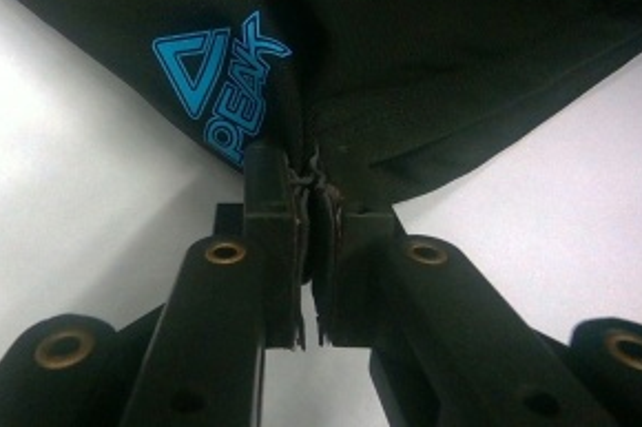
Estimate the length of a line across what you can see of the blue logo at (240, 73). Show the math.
Real size ≈ 2.7 cm
Opposite edges: (186, 110), (283, 45)
Apparent size = √((283 − 186)² + (110 − 45)²) = 117 px
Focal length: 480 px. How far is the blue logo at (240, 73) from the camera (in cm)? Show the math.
Depth = focal length × real size ÷ apparent size = 480 × 2.7 ÷ 117 = 11.1 cm
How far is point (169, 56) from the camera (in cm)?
11.2
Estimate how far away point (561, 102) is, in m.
0.144
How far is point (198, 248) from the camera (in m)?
0.075
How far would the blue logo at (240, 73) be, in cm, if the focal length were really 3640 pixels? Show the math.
Depth = focal length × real size ÷ apparent size = 3640 × 2.7 ÷ 117 = 84.0 cm
